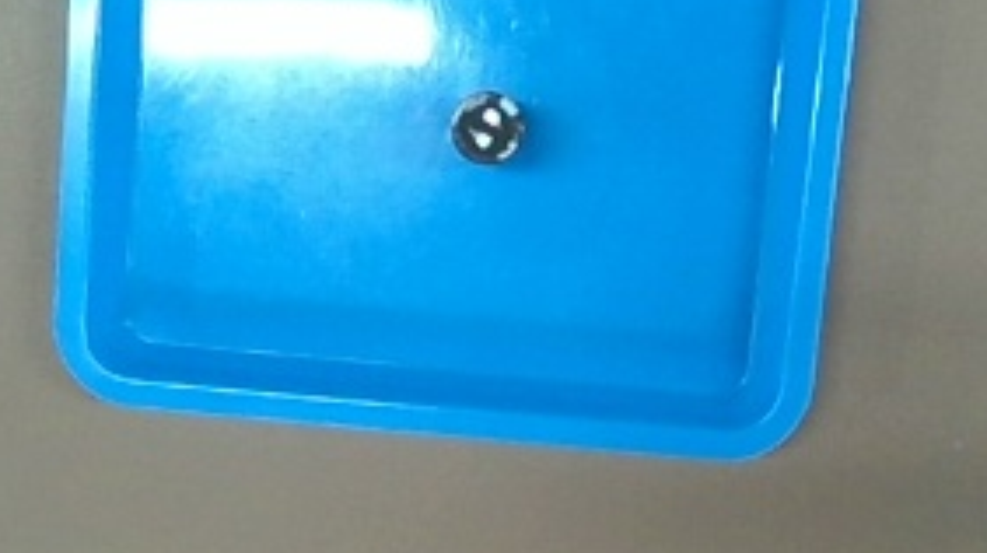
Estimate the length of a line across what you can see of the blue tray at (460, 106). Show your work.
Physical span ≈ 33.5 cm
Opposite edges: (66, 89), (836, 159)
Span in pixels = √((836 - 66)² + (159 - 89)²) = 773 px
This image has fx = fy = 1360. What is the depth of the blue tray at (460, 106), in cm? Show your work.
Depth = focal length × physical span / span in pixels = 1360 × 33.5 / 773 = 58.9 cm
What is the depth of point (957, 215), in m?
0.619
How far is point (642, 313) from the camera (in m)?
0.622
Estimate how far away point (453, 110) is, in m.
0.609
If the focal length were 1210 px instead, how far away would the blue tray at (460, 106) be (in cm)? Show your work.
Depth = focal length × physical span / span in pixels = 1210 × 33.5 / 773 = 52.4 cm
